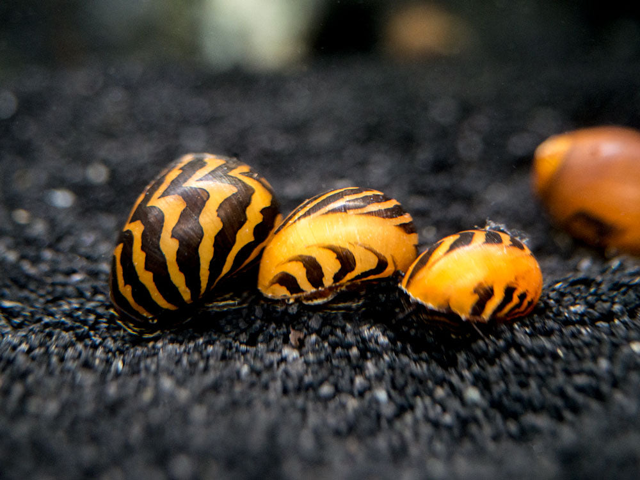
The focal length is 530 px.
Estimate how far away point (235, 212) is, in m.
0.06
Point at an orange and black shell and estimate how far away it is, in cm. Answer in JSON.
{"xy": [189, 238], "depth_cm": 5.6}
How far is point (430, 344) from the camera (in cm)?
5.6
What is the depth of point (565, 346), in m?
0.05
